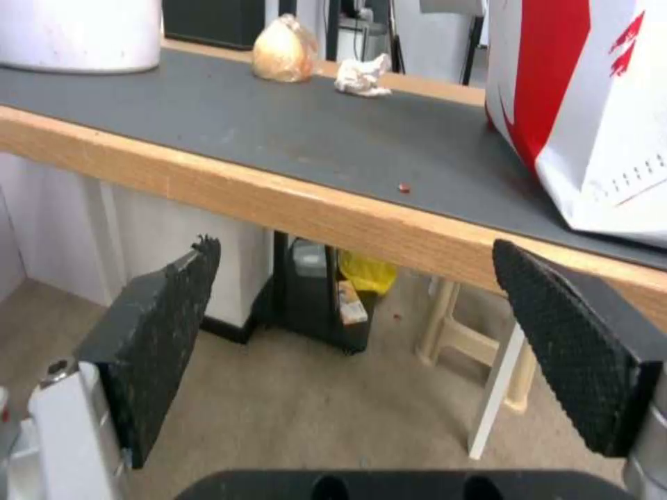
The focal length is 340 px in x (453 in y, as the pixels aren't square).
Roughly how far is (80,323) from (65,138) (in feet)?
4.085

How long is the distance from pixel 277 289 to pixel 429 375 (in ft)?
1.993

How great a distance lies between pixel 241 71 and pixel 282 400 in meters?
0.776

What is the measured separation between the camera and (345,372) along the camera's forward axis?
117.3 centimetres

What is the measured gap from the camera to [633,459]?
0.075 meters

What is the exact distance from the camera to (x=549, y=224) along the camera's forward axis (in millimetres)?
206

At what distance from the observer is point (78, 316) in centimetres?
124.8

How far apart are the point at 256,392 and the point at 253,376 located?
5.3 cm

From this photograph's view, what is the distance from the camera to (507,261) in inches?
4.72

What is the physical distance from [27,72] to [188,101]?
7.38 inches

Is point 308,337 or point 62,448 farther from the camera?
point 308,337

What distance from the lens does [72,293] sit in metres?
1.321

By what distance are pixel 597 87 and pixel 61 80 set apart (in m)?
0.467

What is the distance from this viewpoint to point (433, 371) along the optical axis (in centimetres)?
122.9

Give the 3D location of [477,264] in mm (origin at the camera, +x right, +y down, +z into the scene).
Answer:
(82, 8, 191)

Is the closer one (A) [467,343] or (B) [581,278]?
(B) [581,278]

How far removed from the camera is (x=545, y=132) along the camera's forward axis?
0.219 m

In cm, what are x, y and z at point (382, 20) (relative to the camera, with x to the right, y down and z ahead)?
(34.0, -116.2, 232.4)

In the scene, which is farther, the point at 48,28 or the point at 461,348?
the point at 461,348

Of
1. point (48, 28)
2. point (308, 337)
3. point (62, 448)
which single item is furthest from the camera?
point (308, 337)

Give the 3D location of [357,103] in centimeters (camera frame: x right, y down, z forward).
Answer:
(3.1, -13.6, 43.0)

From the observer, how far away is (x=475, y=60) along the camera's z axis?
8.615 feet

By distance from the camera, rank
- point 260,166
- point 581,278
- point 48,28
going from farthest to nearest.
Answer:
point 48,28
point 260,166
point 581,278
